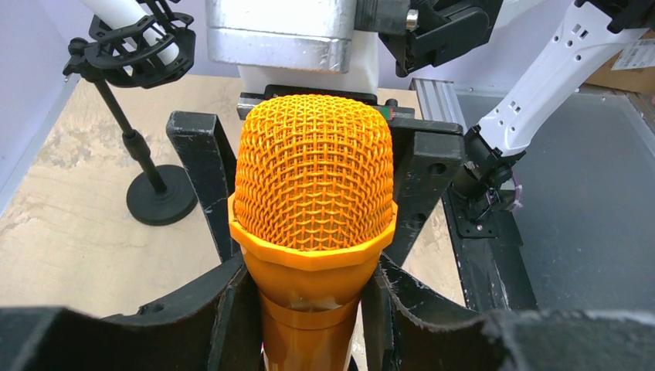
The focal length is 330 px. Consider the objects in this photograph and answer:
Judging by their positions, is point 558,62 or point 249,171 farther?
point 558,62

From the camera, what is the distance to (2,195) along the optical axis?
513mm

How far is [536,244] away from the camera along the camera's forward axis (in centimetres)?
56.7

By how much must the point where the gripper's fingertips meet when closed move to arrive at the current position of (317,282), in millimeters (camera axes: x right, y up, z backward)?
(4, -1, 61)

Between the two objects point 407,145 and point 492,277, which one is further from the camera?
point 492,277

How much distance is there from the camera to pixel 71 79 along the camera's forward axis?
0.661 metres

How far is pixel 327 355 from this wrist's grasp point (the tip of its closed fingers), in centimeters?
4.7

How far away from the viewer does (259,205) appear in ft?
0.276

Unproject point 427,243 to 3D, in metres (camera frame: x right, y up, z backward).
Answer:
(0.158, -0.092, -0.553)

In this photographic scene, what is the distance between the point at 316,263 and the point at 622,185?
0.829 m

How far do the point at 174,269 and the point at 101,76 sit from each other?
11.00 inches

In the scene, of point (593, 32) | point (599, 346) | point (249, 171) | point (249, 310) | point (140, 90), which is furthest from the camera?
point (140, 90)

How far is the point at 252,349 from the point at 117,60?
283 mm

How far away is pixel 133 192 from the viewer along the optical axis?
52.3cm

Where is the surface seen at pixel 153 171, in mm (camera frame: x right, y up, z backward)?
(-262, 24, -482)

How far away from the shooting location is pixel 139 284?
1.526ft

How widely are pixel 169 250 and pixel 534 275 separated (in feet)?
1.896

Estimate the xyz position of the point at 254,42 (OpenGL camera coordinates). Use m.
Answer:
(-0.022, 0.041, -0.092)

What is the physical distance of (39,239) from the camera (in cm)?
48.3

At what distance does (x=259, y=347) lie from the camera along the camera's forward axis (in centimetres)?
12.0

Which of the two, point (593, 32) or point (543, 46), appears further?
point (543, 46)

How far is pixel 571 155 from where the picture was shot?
694 millimetres

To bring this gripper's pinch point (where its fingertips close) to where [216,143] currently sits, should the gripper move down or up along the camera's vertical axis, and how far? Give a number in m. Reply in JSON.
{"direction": "up", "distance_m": 0.043}

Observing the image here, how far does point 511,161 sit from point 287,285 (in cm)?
49.9

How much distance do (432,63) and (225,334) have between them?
0.203 m

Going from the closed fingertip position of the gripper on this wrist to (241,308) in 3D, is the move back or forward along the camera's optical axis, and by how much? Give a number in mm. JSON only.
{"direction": "back", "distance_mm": 52}

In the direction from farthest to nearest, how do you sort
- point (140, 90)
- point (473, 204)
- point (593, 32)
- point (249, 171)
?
1. point (140, 90)
2. point (473, 204)
3. point (593, 32)
4. point (249, 171)
